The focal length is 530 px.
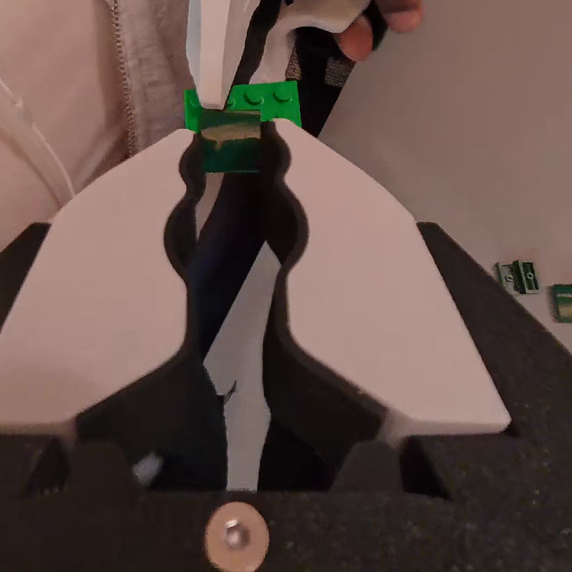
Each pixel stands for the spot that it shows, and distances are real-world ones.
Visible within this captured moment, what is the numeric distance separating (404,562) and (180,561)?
0.067 feet

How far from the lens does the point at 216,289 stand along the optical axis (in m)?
0.329

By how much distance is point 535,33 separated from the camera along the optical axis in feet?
0.937

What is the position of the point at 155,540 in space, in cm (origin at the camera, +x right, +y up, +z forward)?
(-1.3, -2.2, 5.4)

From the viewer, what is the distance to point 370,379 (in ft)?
0.240

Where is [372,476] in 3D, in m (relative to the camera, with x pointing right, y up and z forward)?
(0.009, -0.019, 0.064)

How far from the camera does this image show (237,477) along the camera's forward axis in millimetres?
282

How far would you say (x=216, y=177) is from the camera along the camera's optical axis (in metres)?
0.338

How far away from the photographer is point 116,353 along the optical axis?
72 mm

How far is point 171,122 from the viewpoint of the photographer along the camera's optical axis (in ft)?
0.860

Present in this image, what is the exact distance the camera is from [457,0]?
298 millimetres

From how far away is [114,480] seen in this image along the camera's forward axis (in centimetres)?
6.1

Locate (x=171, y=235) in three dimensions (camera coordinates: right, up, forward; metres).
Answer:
(-0.020, 0.010, 0.091)
